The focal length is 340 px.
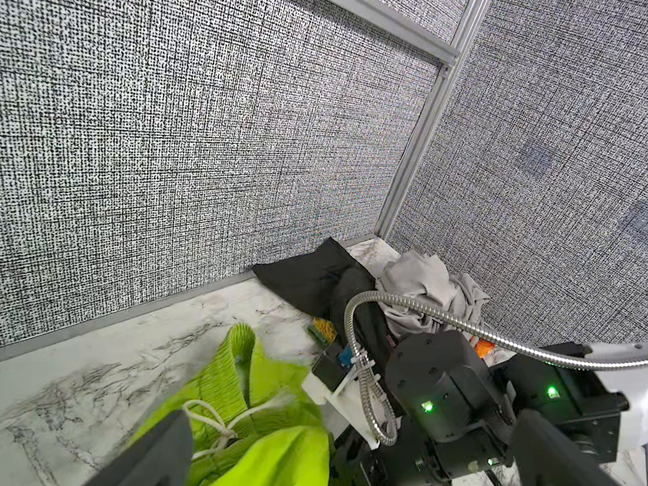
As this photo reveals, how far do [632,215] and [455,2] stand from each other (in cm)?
54.5

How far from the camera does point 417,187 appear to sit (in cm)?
91.0

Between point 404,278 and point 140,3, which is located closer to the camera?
point 140,3

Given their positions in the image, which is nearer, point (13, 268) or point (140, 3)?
point (140, 3)

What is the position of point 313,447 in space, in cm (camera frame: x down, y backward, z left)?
(17.6, -31.6, 0.8)

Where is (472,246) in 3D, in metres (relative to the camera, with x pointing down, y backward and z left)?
(0.008, -0.838, -0.385)

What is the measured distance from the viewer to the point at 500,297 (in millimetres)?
816

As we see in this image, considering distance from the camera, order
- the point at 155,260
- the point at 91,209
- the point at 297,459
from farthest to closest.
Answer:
the point at 155,260 → the point at 91,209 → the point at 297,459

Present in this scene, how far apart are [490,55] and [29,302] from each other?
0.924 m

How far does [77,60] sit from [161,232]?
0.235 m

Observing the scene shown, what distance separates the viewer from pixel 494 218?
789 millimetres

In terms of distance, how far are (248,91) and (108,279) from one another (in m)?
0.326

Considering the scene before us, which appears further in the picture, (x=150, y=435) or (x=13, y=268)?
(x=13, y=268)

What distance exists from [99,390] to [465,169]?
80.5cm

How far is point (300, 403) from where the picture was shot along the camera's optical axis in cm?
44.1

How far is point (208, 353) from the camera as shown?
0.500 metres

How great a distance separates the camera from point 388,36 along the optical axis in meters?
0.624

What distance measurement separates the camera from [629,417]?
221mm

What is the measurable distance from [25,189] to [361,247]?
0.651m

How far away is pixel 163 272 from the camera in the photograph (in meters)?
0.568

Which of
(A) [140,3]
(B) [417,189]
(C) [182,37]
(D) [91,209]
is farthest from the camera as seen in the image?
(B) [417,189]

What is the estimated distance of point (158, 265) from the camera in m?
0.556

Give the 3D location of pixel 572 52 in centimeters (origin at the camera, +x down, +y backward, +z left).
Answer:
(-35.9, -63.0, -50.0)
